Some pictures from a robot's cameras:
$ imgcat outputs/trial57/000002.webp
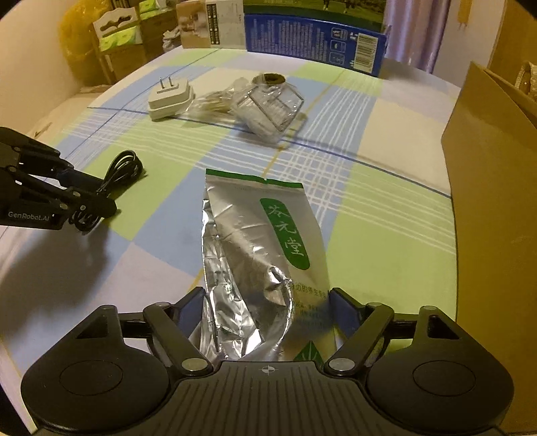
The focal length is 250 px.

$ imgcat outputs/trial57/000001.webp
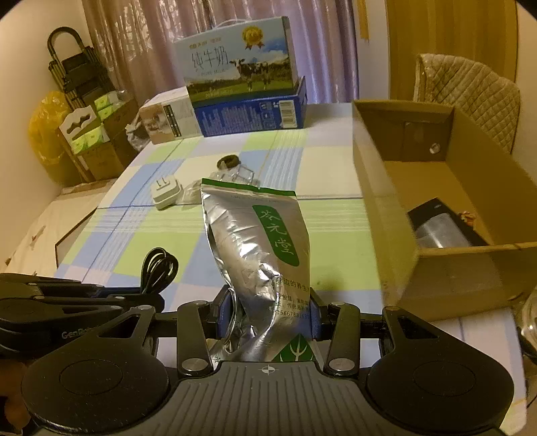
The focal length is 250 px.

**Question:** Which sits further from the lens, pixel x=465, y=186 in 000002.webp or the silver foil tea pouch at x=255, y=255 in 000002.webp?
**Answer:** pixel x=465, y=186 in 000002.webp

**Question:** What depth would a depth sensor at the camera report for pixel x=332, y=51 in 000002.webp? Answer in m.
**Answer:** 0.367 metres

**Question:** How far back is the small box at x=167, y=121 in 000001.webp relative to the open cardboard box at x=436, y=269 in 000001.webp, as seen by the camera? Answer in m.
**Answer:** 0.478 metres

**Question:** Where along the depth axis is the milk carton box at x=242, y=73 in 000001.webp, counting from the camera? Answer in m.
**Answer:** 0.508 metres

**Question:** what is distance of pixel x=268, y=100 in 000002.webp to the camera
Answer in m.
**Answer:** 0.235 metres

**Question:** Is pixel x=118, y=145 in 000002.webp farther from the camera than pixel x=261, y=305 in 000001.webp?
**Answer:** yep

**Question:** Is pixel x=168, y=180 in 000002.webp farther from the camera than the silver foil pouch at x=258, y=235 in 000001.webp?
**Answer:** yep

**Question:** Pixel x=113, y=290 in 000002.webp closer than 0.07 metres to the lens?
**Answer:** nope

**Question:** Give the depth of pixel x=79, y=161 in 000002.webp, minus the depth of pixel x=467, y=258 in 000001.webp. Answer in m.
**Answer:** 0.111 metres

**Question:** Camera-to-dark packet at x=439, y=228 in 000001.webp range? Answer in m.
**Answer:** 0.220 metres

